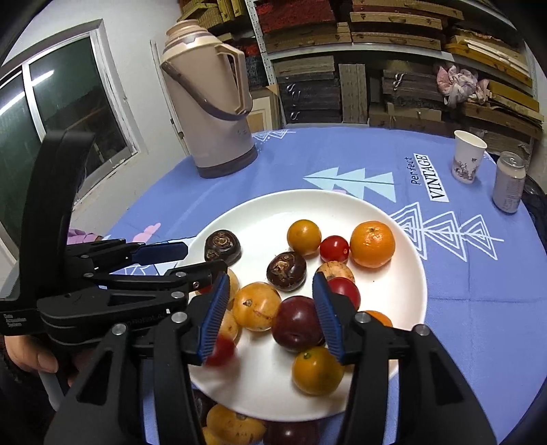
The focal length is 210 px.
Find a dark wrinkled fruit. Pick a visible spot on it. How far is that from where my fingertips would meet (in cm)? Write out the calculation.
Where the fingertips would meet: at (272, 283), depth: about 12.9 cm
Dark wrinkled fruit: at (285, 272), depth: about 19.6 cm
Ahead = object depth - fingertip depth = 19.6 - 12.9 = 6.7 cm
Right of the fingertips: about 1.4 cm
Down from the fingertips: about 0.8 cm
Straight-line distance = sqrt(ahead^2 + right^2 + down^2) = sqrt(6.7^2 + 1.4^2 + 0.8^2) = 6.9 cm
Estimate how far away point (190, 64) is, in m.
0.298
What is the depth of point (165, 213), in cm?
39.7
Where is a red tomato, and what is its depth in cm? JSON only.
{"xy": [335, 248], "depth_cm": 19.9}
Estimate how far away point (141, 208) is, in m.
0.436
